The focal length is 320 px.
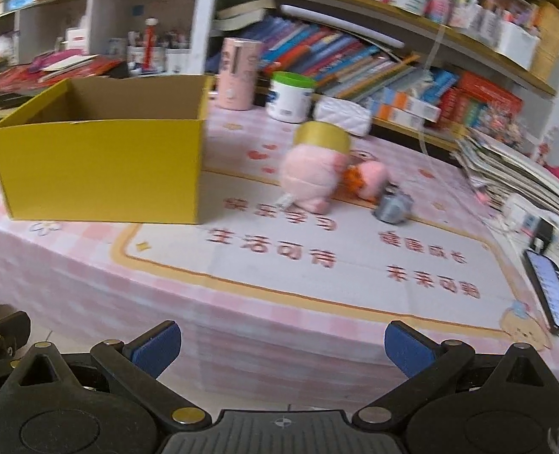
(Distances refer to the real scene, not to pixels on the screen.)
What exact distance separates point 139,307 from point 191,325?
0.177 feet

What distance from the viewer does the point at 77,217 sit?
0.29 meters

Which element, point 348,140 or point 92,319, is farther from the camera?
point 348,140

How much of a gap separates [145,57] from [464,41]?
2.542ft

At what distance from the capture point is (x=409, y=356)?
0.10m

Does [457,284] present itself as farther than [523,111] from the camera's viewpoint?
No

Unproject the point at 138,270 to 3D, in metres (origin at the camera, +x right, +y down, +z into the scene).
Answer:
(-0.129, 0.038, 0.267)

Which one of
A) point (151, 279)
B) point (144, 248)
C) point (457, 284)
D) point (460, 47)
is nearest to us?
point (151, 279)

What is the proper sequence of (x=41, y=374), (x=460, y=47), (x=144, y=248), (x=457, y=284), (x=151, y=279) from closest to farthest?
1. (x=41, y=374)
2. (x=151, y=279)
3. (x=144, y=248)
4. (x=457, y=284)
5. (x=460, y=47)

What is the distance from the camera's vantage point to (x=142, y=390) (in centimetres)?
6.1

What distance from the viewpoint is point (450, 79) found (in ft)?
2.23

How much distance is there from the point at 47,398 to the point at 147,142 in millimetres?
252

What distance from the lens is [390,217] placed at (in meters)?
0.40

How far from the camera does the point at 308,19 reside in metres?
0.66

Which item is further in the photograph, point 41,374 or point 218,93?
point 218,93

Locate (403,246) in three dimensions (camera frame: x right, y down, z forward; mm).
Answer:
(157, 23, 379)

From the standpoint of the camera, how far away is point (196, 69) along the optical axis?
2.262 ft

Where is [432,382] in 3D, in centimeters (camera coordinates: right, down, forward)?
(3.7, 3.7, 6.4)

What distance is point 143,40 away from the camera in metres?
0.82

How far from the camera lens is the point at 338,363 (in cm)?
26.6

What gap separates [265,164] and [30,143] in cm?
33.0

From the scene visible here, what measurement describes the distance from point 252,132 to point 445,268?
40.7cm

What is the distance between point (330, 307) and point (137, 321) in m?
0.19
